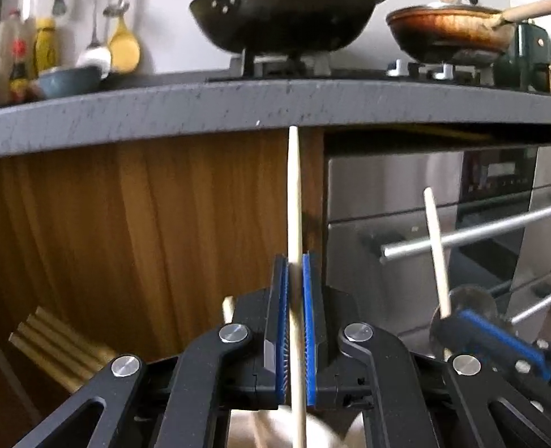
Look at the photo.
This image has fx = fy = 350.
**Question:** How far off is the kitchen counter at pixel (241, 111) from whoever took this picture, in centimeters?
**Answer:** 30.2 cm

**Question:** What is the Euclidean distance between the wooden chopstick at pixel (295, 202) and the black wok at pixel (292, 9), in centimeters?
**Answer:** 44.4 cm

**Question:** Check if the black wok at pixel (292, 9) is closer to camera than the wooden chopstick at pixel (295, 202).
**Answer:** no

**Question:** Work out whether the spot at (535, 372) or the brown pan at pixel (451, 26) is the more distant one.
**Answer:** the brown pan at pixel (451, 26)

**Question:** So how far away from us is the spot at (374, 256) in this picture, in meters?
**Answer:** 0.432 m

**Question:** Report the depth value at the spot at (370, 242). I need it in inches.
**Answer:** 16.6 in

